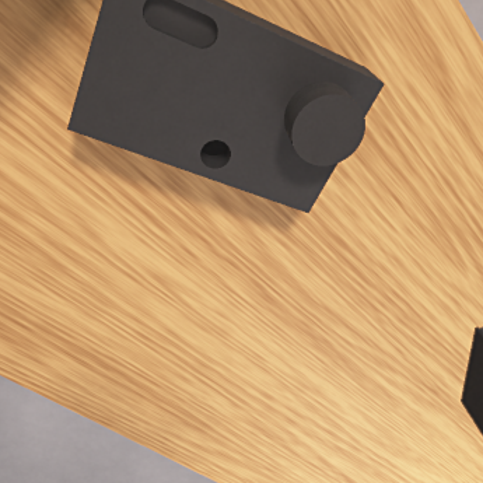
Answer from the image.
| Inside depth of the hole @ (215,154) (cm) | 2 centimetres |
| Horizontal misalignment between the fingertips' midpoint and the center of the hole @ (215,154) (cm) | 8 centimetres |
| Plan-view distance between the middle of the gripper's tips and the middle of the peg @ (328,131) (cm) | 10 centimetres |
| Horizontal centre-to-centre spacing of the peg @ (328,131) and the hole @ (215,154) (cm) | 8 centimetres |
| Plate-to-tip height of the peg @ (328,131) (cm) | 3 centimetres |
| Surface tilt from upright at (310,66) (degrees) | 90° |
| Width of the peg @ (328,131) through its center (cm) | 5 centimetres |
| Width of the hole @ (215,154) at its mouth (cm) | 2 centimetres |
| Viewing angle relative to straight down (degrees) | 35° |
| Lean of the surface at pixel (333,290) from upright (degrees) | 90° |
